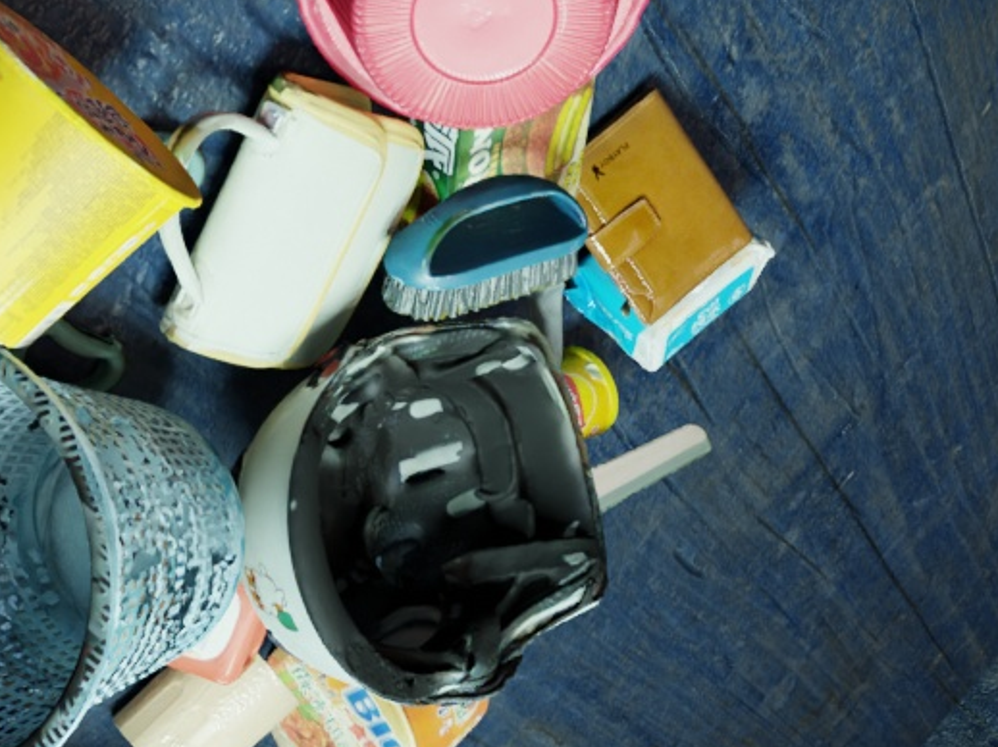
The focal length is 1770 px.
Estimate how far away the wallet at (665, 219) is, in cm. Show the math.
Edge pixels: (592, 137), (703, 281)
True size parallel to the image plane ≈ 12.5 cm
Size in the image = √((703 - 592)² + (281 - 137)²) = 182 px
Depth = focal length × true size / size in the image = 1770 × 12.5 / 182 = 121.6 cm
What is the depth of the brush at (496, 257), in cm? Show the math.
Edge pixels: (381, 285), (587, 222)
True size parallel to the image plane ≈ 12.6 cm
Size in the image = √((587 - 381)² + (285 - 222)²) = 215 px
Depth = focal length × true size / size in the image = 1770 × 12.6 / 215 = 103.7 cm
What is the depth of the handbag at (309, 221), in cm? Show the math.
Edge pixels: (292, 74), (292, 369)
True size parallel to the image plane ≈ 16.3 cm
Size in the image = 369 - 74 = 295 px
Depth = focal length × true size / size in the image = 1770 × 16.3 / 295 = 97.8 cm
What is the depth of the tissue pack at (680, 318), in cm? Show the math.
Edge pixels: (564, 292), (749, 292)
True size parallel to the image plane ≈ 13.4 cm
Size in the image = 749 - 564 = 185 px
Depth = focal length × true size / size in the image = 1770 × 13.4 / 185 = 128.2 cm
